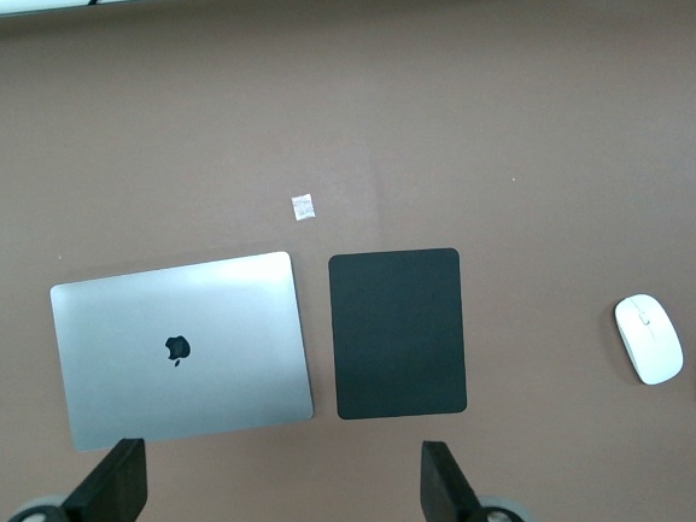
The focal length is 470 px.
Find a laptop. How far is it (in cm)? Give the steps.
Pixel: (185, 351)
Edges: (62, 370), (301, 334)
Size in pixels = √((301 − 62)² + (370 − 334)²) = 242 px
Actual size ≈ 30.1 cm
Depth = focal length × actual size / size in pixels = 470 × 30.1 / 242 = 58.5 cm
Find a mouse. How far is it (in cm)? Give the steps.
Pixel: (649, 335)
Edges: (632, 295), (666, 379)
Size in pixels = √((666 − 632)² + (379 − 295)²) = 91 px
Actual size ≈ 10.9 cm
Depth = focal length × actual size / size in pixels = 470 × 10.9 / 91 = 56.3 cm
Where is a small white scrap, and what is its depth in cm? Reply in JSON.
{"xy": [303, 203], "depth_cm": 58.5}
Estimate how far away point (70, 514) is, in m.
0.113
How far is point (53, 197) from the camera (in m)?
0.586
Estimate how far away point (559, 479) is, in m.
0.587
